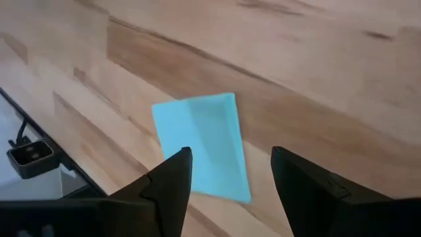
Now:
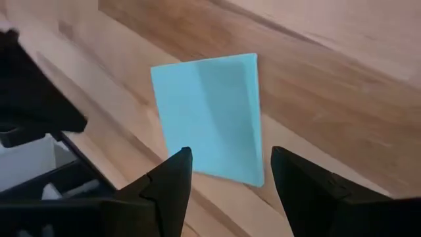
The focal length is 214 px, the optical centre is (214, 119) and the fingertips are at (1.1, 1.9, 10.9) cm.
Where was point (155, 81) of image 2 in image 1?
[156, 115]
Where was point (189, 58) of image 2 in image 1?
[182, 97]
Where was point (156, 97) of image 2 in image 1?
[156, 128]
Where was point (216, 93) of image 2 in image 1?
[205, 124]
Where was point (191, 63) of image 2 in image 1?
[184, 101]
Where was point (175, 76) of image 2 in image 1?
[172, 111]
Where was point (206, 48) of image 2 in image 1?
[196, 89]
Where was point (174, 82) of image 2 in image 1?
[171, 116]
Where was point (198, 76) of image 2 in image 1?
[189, 111]
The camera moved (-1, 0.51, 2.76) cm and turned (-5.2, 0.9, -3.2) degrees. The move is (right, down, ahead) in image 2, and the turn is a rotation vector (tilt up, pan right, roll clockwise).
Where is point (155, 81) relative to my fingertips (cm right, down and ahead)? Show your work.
In image 1: (156, 115)
Lens distortion: small
Corrected for the turn = (156, 115) rotated by (5.2, -0.9, 3.2) degrees = (153, 92)
Parallax in y = 92 − 81 = 11 px
Pixels from centre = 92 − 119 = -27 px
Depth = (focal length × move down − pixels from centre × move ahead) / parallax = (214 × 0.51 − (-27) × 2.76) / 11 = (109.14 − (-74.52)) / 11 = 183.66 / 11 = 16.7 cm
Right of the camera = (x − centre x) × depth / focal length = (155 − 214) × 16.7 / 214 = -4.6 cm
Down from the camera = (y − centre y) × depth / focal length = (81 − 119) × 16.7 / 214 = -3.0 cm
From the fingertips = (right, down, depth) − fingertips = (-4.6, -3.0, 16.7) − (1.1, 1.9, 10.9) = (-5.7, -4.9, 5.8) cm
If I closed now, would that point be between the fingertips? no
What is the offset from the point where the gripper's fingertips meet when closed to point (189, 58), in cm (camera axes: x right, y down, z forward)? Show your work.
In image 1: (182, 97)
Lens distortion: small
Corrected for the turn = (182, 97) rotated by (5.2, -0.9, 3.2) degrees = (180, 75)
Parallax in y = 75 − 58 = 17 px
Pixels from centre = 75 − 119 = -44 px
Depth = (focal length × move down − pixels from centre × move ahead) / parallax = (214 × 0.51 − (-44) × 2.76) / 17 = (109.14 − (-121.44)) / 17 = 230.58 / 17 = 13.6 cm
Right of the camera = (x − centre x) × depth / focal length = (189 − 214) × 13.6 / 214 = -1.6 cm
Down from the camera = (y − centre y) × depth / focal length = (58 − 119) × 13.6 / 214 = -3.9 cm
From the fingertips = (right, down, depth) − fingertips = (-1.6, -3.9, 13.6) − (1.1, 1.9, 10.9) = (-2.7, -5.8, 2.7) cm
If I closed now, would that point be between the fingertips? no
